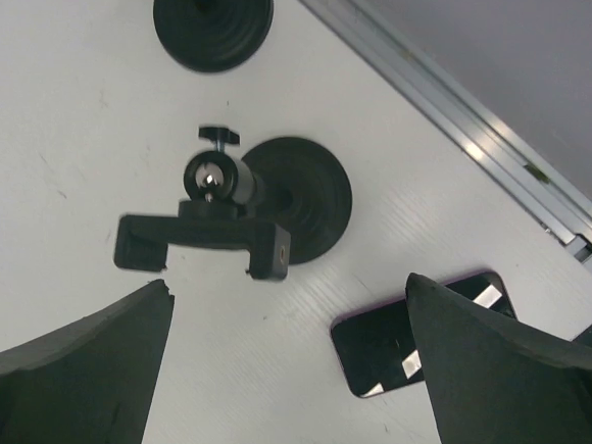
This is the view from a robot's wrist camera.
camera depth of point [228, 197] (millimetres):
183
depth separation point [487, 433] to point [389, 319] (millimetres):
247
farther one between point [77, 378] and point [535, 16]:
point [535, 16]
point [535, 16] ↔ point [389, 319] distance (millimetres):
233
point [393, 270] z-depth (millimetres):
339
point [423, 422] distance to camera (millimetres):
330
